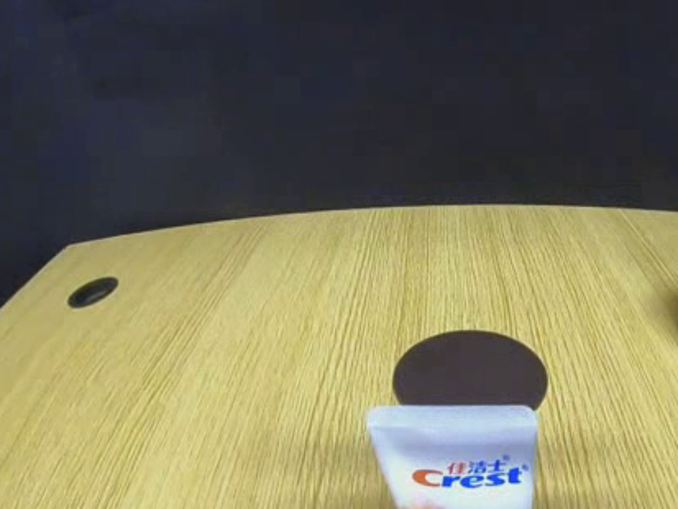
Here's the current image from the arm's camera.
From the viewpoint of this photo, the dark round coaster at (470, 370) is 33cm away.
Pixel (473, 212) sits 59cm from the camera.
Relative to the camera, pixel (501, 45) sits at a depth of 50cm.
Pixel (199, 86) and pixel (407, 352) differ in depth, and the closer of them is pixel (407, 352).
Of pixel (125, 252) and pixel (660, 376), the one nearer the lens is pixel (660, 376).
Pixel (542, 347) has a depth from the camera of 35cm.
